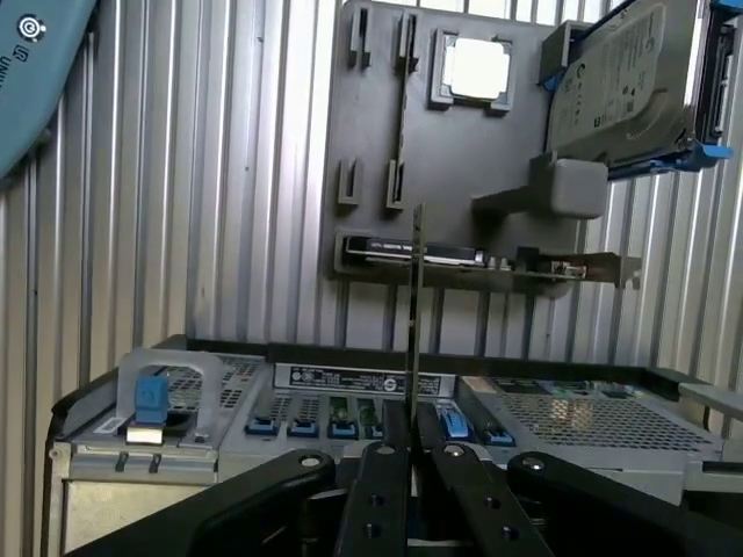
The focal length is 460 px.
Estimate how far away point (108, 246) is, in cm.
35.0
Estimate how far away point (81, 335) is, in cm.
35.4
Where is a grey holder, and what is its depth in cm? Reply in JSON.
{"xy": [141, 359], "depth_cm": 22.5}
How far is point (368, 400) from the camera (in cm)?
33.8
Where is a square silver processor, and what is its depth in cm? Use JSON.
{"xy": [476, 64], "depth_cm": 34.4}
